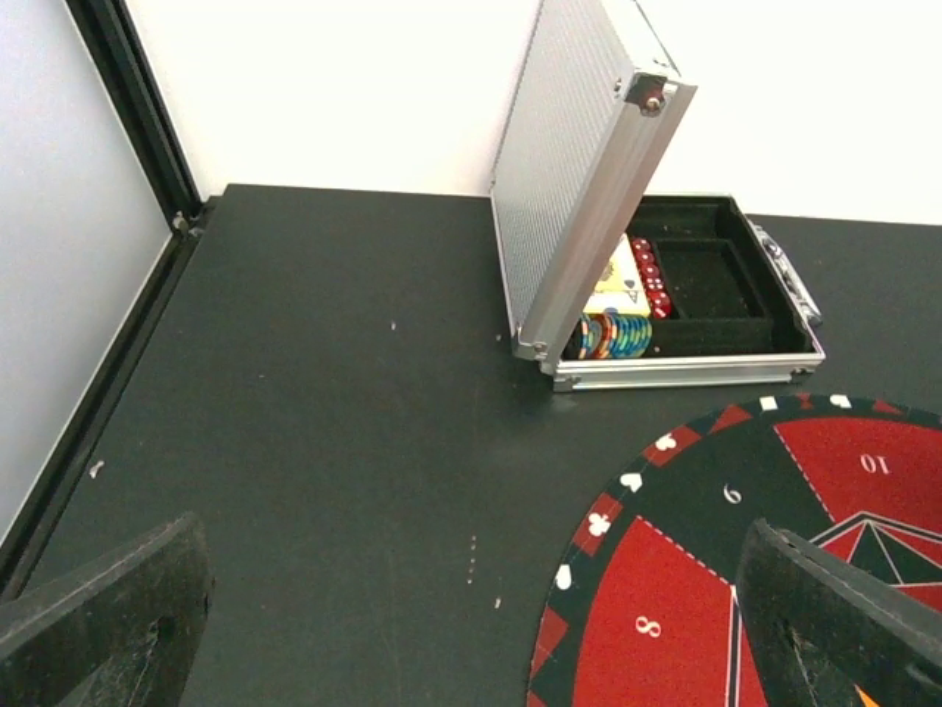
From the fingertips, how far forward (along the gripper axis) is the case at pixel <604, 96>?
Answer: 23.9 cm
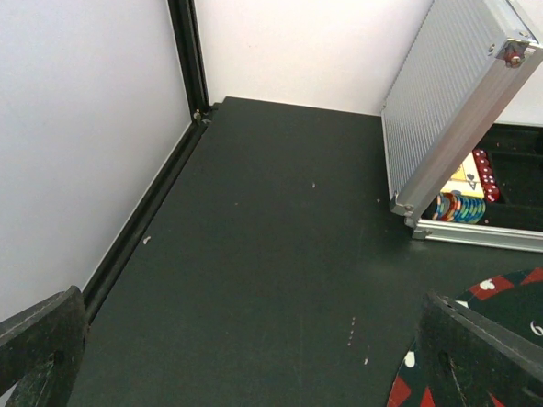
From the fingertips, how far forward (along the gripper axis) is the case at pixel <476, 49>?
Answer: 24.4 cm
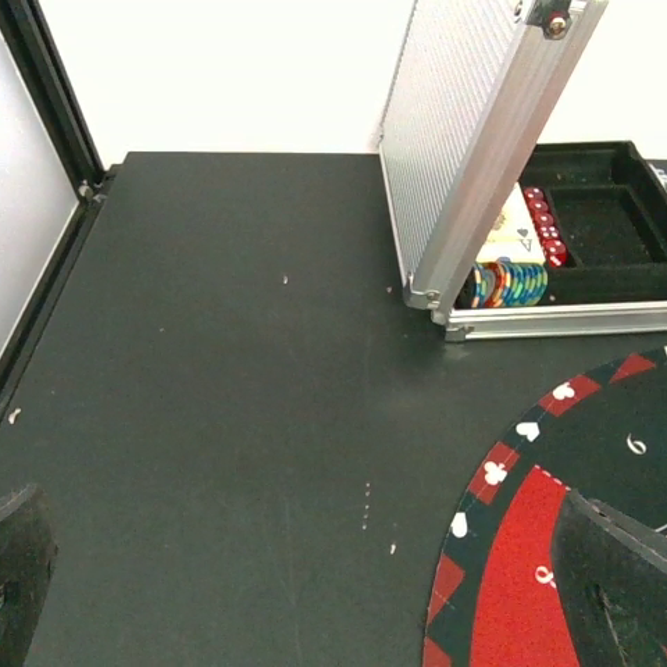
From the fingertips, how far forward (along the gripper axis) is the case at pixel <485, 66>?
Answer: 23.2 cm
